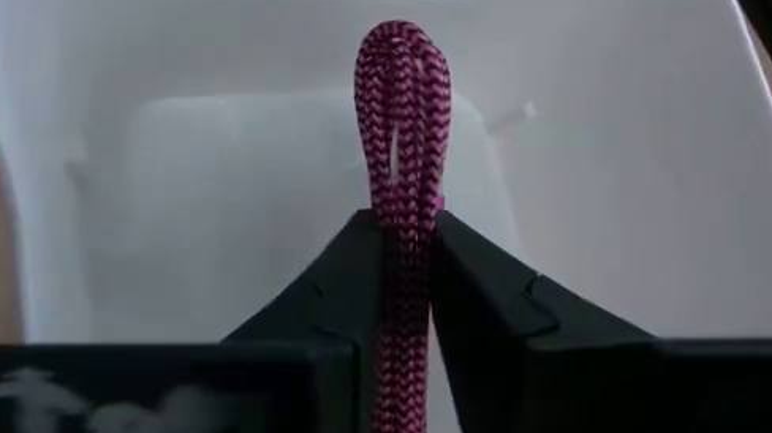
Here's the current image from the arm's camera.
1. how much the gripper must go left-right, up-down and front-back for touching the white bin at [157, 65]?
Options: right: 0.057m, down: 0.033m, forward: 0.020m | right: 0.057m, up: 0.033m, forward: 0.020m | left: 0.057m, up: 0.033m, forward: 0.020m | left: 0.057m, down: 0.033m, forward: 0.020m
left: 0.057m, up: 0.033m, forward: 0.020m
